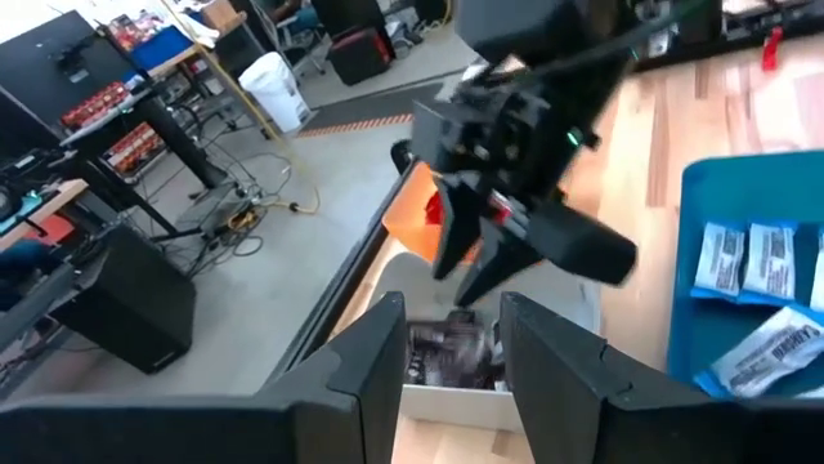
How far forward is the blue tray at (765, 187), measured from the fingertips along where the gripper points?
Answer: 22.7 cm
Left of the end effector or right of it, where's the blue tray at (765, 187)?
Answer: right
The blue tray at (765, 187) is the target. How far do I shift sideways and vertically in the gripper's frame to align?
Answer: right: 26.8 cm and down: 2.1 cm
